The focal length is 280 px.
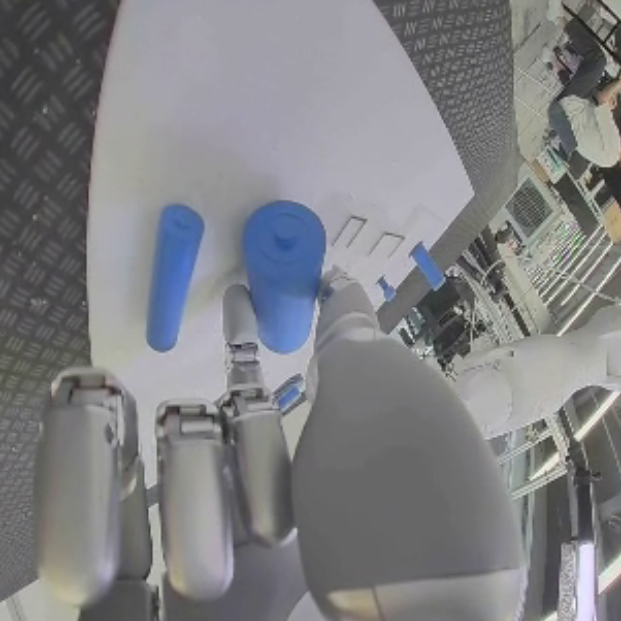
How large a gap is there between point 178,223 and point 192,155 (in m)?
0.019

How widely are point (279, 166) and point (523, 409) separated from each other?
42.7cm

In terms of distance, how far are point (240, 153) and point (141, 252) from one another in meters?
0.046

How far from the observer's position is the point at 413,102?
13.3cm

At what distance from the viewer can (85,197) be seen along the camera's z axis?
66mm

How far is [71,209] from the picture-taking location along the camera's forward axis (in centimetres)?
6.5

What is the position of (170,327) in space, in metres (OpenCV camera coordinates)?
(-0.055, 0.004, 0.102)

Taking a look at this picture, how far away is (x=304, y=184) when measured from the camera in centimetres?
12.7

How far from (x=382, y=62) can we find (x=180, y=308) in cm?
11.7

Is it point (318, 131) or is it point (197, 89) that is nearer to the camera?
point (197, 89)

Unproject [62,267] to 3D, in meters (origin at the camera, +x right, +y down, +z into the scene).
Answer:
(-0.082, -0.015, 0.072)

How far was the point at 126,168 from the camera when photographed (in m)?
0.070

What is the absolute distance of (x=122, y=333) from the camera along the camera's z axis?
0.109m

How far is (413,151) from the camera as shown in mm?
168

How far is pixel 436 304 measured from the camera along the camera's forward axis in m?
1.697

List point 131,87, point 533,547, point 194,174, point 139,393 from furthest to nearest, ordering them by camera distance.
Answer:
1. point 533,547
2. point 139,393
3. point 194,174
4. point 131,87

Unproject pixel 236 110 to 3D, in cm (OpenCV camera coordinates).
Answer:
(-2.3, -5.3, 8.3)

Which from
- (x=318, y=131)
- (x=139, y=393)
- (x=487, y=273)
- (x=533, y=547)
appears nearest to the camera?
(x=318, y=131)

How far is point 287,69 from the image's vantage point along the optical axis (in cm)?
8.4

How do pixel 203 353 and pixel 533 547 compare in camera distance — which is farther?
pixel 533 547

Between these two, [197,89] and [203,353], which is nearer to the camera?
[197,89]

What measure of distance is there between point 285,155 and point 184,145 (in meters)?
0.043

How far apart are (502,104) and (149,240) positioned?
28.7 cm
